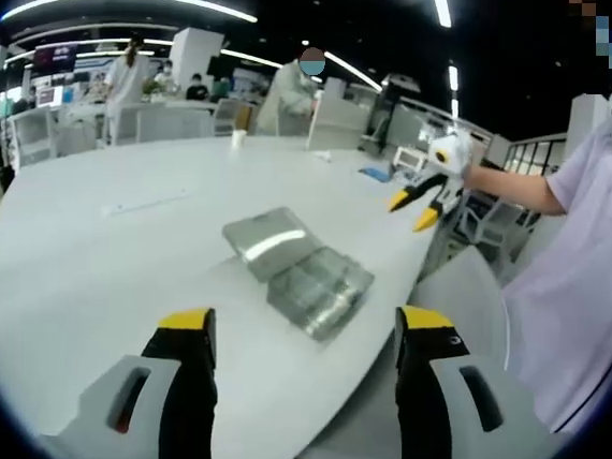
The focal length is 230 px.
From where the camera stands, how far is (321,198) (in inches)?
29.90

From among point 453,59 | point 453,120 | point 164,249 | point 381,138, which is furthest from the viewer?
point 453,120

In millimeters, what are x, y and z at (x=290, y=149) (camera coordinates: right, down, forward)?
(-90, -468, 1281)

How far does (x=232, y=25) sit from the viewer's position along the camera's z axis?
3161 millimetres

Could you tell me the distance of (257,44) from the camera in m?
3.678

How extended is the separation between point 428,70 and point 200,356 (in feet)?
16.811

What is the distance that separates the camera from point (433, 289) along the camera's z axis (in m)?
0.402

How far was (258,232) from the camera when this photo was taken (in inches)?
15.63

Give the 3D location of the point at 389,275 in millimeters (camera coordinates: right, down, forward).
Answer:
(188, 105, 488)

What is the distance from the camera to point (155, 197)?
50.1 cm

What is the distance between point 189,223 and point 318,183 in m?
0.542

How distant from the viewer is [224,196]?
23.76 inches

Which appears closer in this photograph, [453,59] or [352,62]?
[453,59]

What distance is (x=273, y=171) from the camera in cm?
88.2

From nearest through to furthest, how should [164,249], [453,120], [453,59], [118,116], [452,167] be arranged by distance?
[452,167] < [164,249] < [118,116] < [453,59] < [453,120]

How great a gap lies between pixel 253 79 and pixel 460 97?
180.12 inches

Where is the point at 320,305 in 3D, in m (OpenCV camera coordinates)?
(0.022, 0.112, 0.326)

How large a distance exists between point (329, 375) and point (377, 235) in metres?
0.449

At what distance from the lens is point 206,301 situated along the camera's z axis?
0.313 m

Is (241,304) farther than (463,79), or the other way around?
(463,79)

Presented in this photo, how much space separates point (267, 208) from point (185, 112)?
87.9 centimetres

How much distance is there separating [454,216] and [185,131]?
2.835 metres

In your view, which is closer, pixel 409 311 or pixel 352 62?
pixel 409 311
